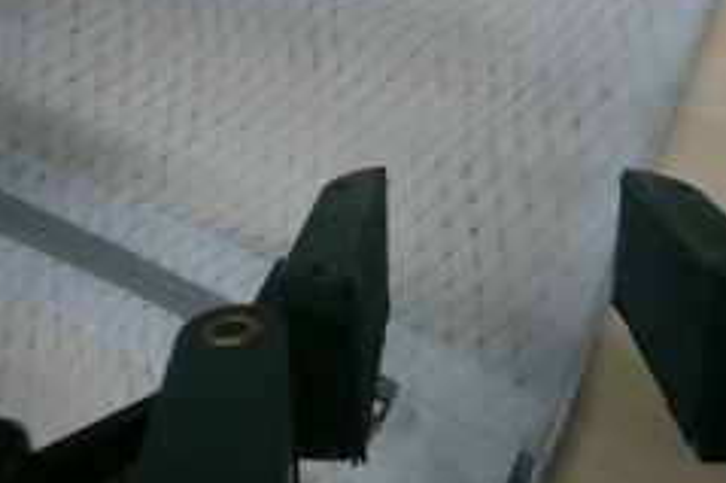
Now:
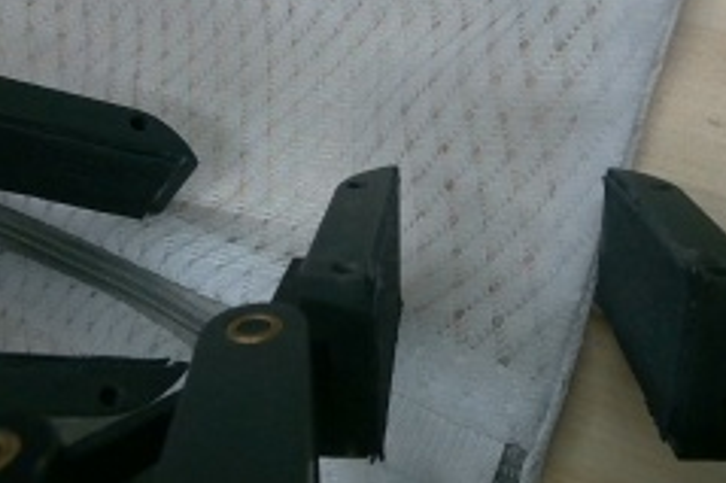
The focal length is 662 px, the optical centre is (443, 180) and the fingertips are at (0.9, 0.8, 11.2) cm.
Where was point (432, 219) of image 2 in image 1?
[459, 260]
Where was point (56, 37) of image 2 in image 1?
[120, 73]
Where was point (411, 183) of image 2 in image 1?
[442, 227]
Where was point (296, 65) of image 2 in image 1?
[341, 115]
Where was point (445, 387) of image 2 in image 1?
[470, 403]
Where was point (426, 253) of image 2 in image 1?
[453, 288]
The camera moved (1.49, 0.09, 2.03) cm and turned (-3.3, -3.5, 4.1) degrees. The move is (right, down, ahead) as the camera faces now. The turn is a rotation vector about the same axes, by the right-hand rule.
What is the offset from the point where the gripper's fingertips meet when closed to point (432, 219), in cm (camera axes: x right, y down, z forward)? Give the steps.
Same point in image 1: (459, 260)
Lens distortion: small
With the camera's turn undone = (459, 260) rotated by (3.3, 3.5, -4.1) degrees = (504, 219)
Parallax in x = 504 − 432 = 72 px
Pixels from centre = 504 − 443 = 61 px
Depth = (focal length × move right − pixels from centre × move ahead) / parallax = (662 × 1.49 − 61 × 2.03) / 72 = (986.38 − 123.83) / 72 = 862.55 / 72 = 12.0 cm
Right of the camera = (x − centre x) × depth / focal length = (432 − 443) × 12.0 / 662 = -0.2 cm
Down from the camera = (y − centre y) × depth / focal length = (219 − 180) × 12.0 / 662 = 0.7 cm
Offset = (right, down, depth) − fingertips = (-0.2, 0.7, 12.0) − (0.9, 0.8, 11.2) = (-1.1, -0.1, 0.8) cm
Between the fingers? maybe
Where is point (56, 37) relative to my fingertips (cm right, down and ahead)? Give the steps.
Same point in image 1: (120, 73)
Lens distortion: small
With the camera's turn undone = (120, 73) rotated by (3.3, 3.5, -4.1) degrees = (158, 59)
Parallax in x = 158 − 56 = 102 px
Pixels from centre = 158 − 443 = -285 px
Depth = (focal length × move right − pixels from centre × move ahead) / parallax = (662 × 1.49 − (-285) × 2.03) / 102 = (986.38 − (-578.55)) / 102 = 1564.93 / 102 = 15.3 cm
Right of the camera = (x − centre x) × depth / focal length = (56 − 443) × 15.3 / 662 = -8.9 cm
Down from the camera = (y − centre y) × depth / focal length = (37 − 180) × 15.3 / 662 = -3.3 cm
Offset = (right, down, depth) − fingertips = (-8.9, -3.3, 15.3) − (0.9, 0.8, 11.2) = (-9.8, -4.1, 4.1) cm
Between the fingers? no
